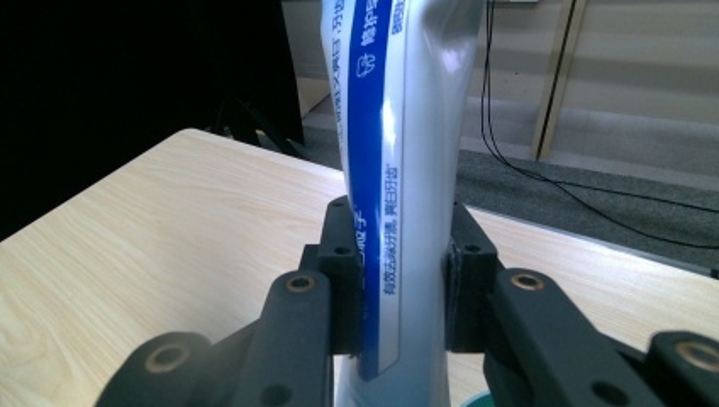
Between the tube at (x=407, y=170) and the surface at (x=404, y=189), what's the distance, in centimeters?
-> 0.4 centimeters
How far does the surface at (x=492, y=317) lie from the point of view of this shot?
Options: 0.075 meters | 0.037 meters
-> 0.075 meters
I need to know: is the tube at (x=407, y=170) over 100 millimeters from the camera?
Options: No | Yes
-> No
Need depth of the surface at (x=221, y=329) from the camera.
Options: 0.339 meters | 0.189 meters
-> 0.339 meters
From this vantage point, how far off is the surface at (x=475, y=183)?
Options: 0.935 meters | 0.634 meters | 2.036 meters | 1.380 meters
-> 1.380 meters
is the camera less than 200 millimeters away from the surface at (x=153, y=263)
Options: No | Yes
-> No
